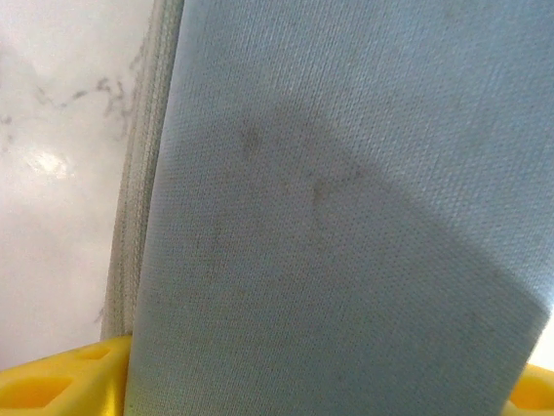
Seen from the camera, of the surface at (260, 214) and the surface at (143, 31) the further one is the surface at (143, 31).
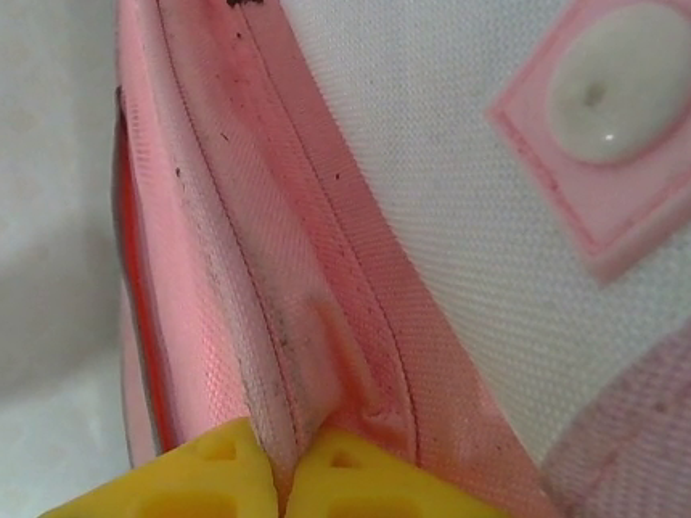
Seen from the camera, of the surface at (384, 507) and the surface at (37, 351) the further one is the surface at (37, 351).
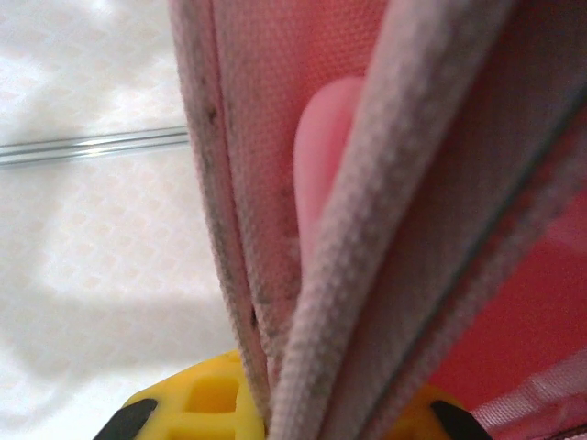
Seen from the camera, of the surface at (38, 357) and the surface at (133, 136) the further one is the surface at (133, 136).
